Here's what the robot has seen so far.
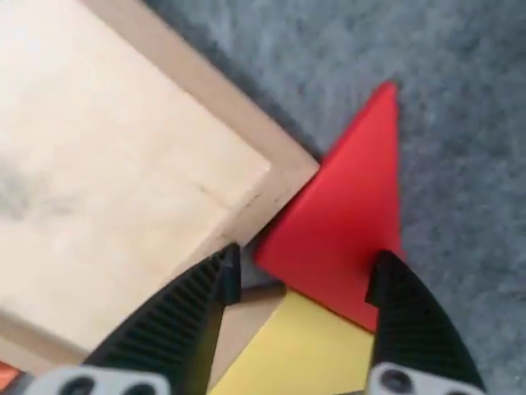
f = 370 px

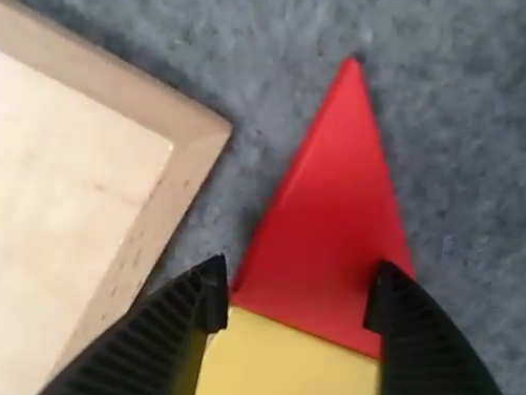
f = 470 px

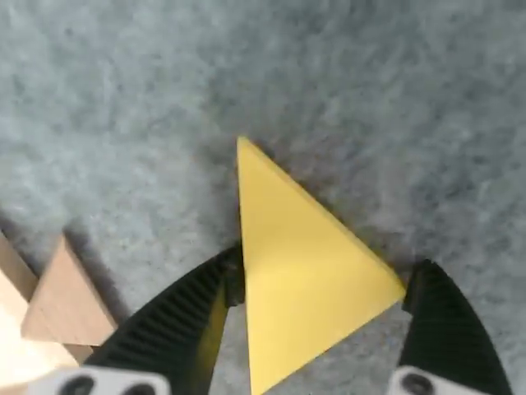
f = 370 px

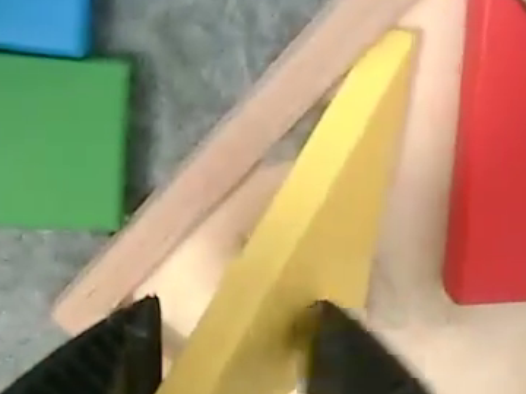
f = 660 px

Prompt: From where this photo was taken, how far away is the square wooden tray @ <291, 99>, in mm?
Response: 130

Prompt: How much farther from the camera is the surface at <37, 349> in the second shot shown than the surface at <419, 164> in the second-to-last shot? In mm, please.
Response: 34

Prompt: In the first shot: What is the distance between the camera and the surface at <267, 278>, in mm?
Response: 132

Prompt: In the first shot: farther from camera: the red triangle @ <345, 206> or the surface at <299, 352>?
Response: surface at <299, 352>

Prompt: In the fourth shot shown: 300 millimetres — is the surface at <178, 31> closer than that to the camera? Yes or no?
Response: Yes

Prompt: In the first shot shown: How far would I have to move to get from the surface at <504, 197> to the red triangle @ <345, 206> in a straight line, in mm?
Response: 56

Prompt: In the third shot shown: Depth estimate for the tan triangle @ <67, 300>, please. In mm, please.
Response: 115

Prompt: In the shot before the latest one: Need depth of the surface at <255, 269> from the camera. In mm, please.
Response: 106

